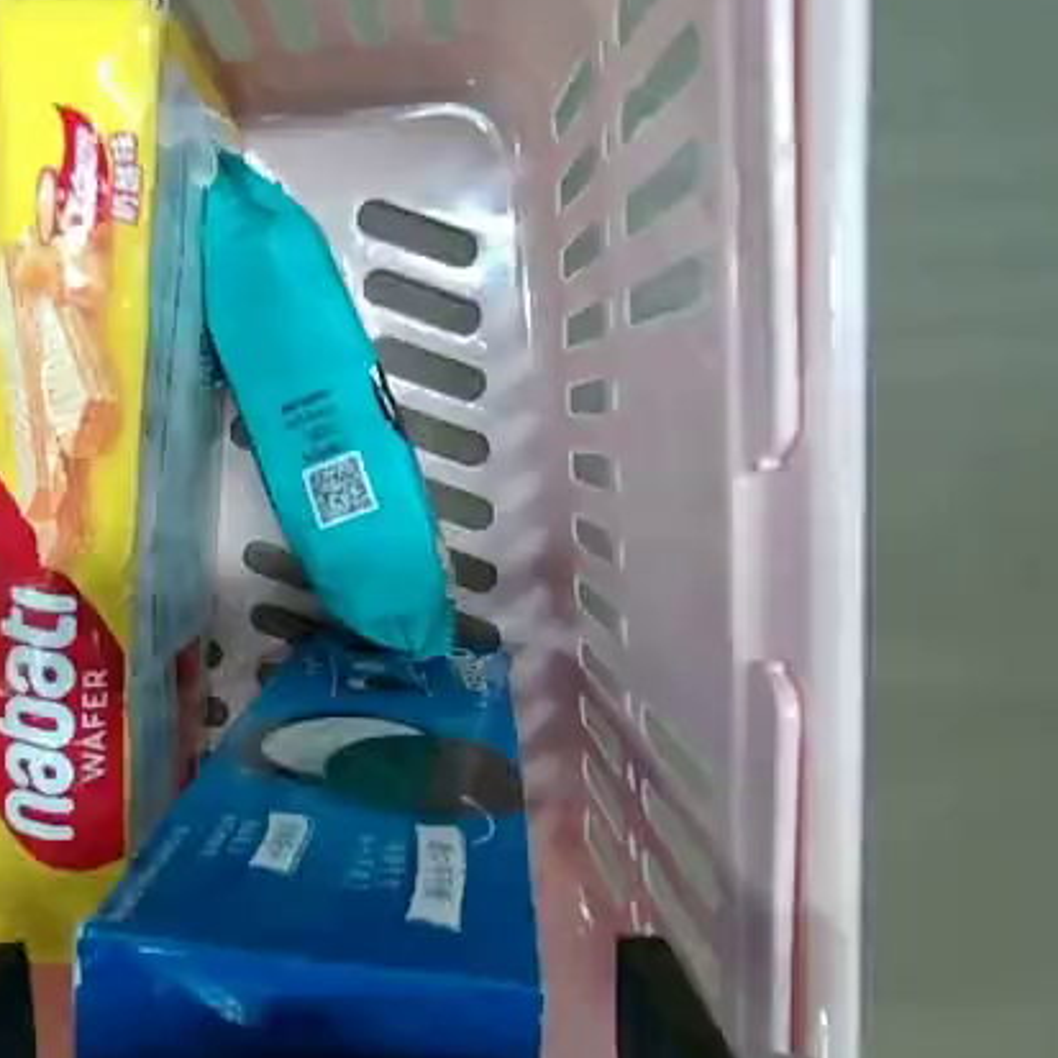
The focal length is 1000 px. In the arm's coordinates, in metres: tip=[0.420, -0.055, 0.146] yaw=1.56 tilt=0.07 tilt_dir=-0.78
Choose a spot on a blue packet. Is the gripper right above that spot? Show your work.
Blue packet: at (318, 926)
Where the gripper would land: (333, 945)
Offset right in the image ≈ 0.001 m
Offset up in the image ≈ 0.016 m
Image right, in the arm's axes = (cos(yaw), sin(yaw)) = (cos(1.56), sin(1.56)) = (0.011, 1.000)
Image up, in the arm's axes = (-sin(yaw), cos(yaw)) = (-1.000, 0.011)
Move = offset right × image right + offset up × image up = 0.001 × (0.011, 1.000) + 0.016 × (-1.000, 0.011) = (-0.016, 0.001) m
New position = tip + move = (0.420, -0.055) + (-0.016, 0.001) = (0.404, -0.054) m
Length of the move = √((-0.016)² + 0.001²) = 0.016 m
Lined up (within 0.02 m)? 0.016 < 0.02, so yes
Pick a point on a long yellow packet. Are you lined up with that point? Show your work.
Long yellow packet: at (67, 444)
Where the gripper would land: (333, 945)
Offset right in the image ≈ -0.055 m
Offset up in the image ≈ 0.077 m
Image right, in the arm's axes = (cos(yaw), sin(yaw)) = (cos(1.56), sin(1.56)) = (0.011, 1.000)
Image up, in the arm's axes = (-sin(yaw), cos(yaw)) = (-1.000, 0.011)
Move = offset right × image right + offset up × image up = -0.055 × (0.011, 1.000) + 0.077 × (-1.000, 0.011) = (-0.078, -0.054) m
New position = tip + move = (0.420, -0.055) + (-0.078, -0.054) = (0.342, -0.109) m
Length of the move = √((-0.078)² + (-0.054)²) = 0.095 m
Lined up (within 0.02 m)? 0.095 ≥ 0.02, so no
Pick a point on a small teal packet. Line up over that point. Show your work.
Small teal packet: at (318, 464)
Where the gripper would land: (333, 945)
Offset right in the image ≈ -0.013 m
Offset up in the image ≈ 0.071 m
Image right, in the arm's axes = (cos(yaw), sin(yaw)) = (cos(1.56), sin(1.56)) = (0.011, 1.000)
Image up, in the arm's axes = (-sin(yaw), cos(yaw)) = (-1.000, 0.011)
Move = offset right × image right + offset up × image up = -0.013 × (0.011, 1.000) + 0.071 × (-1.000, 0.011) = (-0.071, -0.012) m
New position = tip + move = (0.420, -0.055) + (-0.071, -0.012) = (0.349, -0.067) m
Length of the move = √((-0.071)² + (-0.012)²) = 0.072 m
Lined up before the move (within 0.02 m)? 0.072 ≥ 0.02, so no
